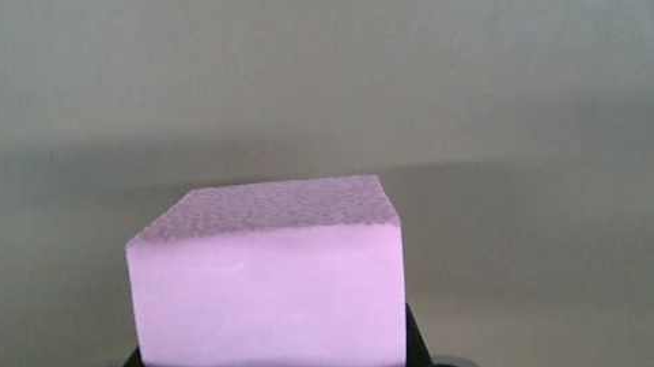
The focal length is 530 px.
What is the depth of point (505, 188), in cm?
25.2
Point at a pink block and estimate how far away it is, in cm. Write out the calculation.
Pixel: (269, 284)
Edges: (137, 330), (404, 311)
Size in pixels = sqrt((404 - 137)^2 + (330 - 311)^2) = 268 px
True size: about 5.8 cm
Depth = focal length * true size / size in pixels = 530 * 5.8 / 268 = 11.5 cm
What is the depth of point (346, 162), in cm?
25.4
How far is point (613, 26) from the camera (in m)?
0.241
